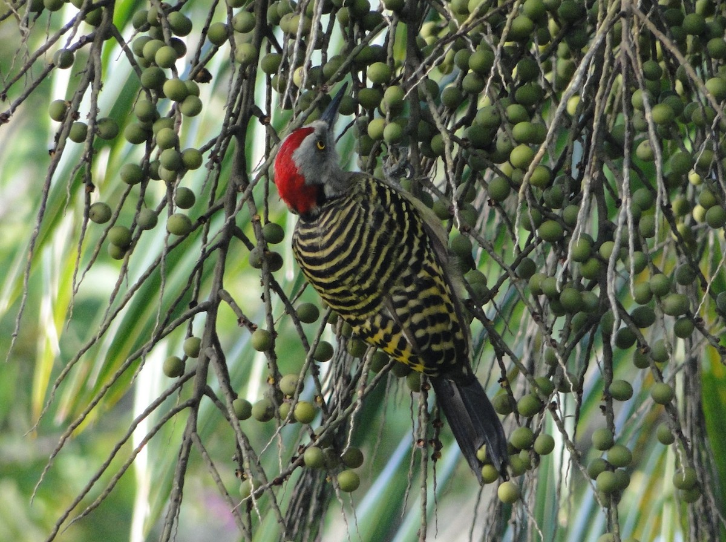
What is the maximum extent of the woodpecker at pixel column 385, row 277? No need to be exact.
213 mm.
